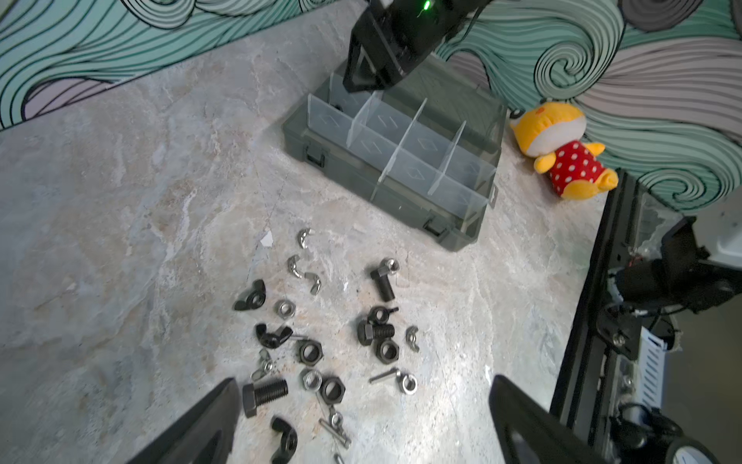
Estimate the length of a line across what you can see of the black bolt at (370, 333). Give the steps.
Real size ≈ 4.1 cm
Edges: (357, 331), (391, 337)
Size in pixels = √((391 − 357)² + (337 − 331)²) = 35 px
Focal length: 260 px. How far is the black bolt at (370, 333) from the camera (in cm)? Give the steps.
Distance = focal length × real size ÷ size in pixels = 260 × 4.1 ÷ 35 = 30.5 cm
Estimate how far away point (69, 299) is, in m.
0.257
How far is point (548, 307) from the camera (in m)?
0.382
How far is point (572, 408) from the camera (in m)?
0.328
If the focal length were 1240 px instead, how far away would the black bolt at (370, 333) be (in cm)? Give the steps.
Distance = focal length × real size ÷ size in pixels = 1240 × 4.1 ÷ 35 = 145.3 cm
